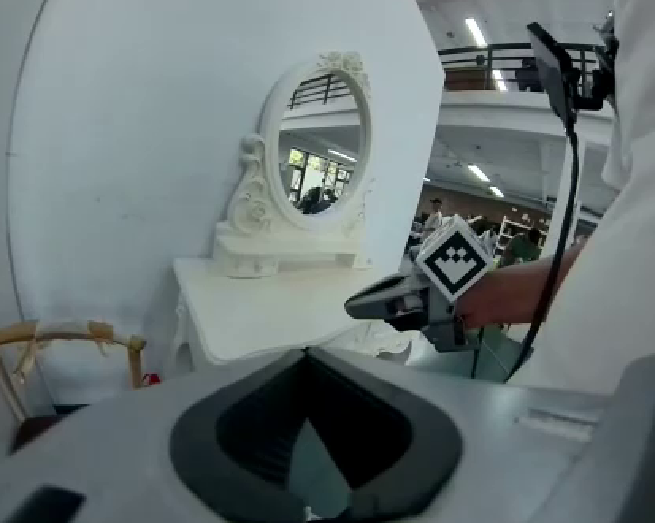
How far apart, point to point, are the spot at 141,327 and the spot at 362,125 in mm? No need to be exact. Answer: 1277 millimetres
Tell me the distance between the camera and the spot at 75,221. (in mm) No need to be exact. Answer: 452 millimetres
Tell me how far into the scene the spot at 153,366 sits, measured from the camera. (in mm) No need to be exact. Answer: 784 millimetres
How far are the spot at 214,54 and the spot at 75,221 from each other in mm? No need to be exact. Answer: 653 millimetres
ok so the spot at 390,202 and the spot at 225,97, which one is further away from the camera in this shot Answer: The spot at 390,202
